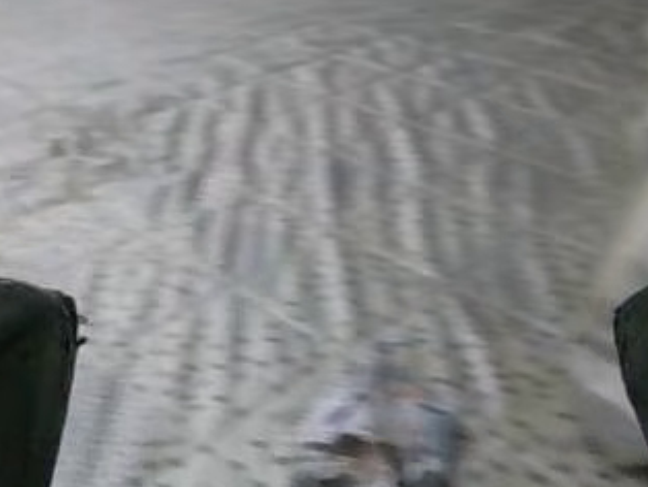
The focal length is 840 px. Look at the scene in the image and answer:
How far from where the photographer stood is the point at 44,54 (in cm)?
93.9

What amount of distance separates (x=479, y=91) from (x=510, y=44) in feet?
0.471

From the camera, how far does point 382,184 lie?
65.9 cm

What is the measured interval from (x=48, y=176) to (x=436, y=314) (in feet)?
1.169

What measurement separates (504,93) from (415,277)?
33.1 centimetres

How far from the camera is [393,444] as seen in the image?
15.24 inches

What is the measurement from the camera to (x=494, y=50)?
91.2cm

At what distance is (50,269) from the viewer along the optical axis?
0.564m

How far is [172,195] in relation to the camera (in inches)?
25.58

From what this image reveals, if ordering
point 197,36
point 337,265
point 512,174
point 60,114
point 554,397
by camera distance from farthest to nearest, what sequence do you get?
point 197,36 > point 60,114 > point 512,174 > point 337,265 > point 554,397

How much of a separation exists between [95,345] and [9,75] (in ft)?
1.671

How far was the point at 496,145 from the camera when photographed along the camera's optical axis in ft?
2.345

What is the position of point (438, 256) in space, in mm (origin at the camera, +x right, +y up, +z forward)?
(76, -9, 565)

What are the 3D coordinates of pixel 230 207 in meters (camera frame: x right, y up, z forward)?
(-0.071, 0.026, 0.631)

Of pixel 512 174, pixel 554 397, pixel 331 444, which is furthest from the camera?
pixel 512 174

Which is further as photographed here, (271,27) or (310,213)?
(271,27)

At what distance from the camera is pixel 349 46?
93.6cm

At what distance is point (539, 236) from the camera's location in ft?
1.927

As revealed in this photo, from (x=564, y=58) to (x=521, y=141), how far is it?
21.3 cm

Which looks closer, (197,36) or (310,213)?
(310,213)

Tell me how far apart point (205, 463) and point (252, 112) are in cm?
43.7

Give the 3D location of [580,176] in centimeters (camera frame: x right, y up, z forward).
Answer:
(19.9, 5.2, 66.4)

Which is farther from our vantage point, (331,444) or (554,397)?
(554,397)
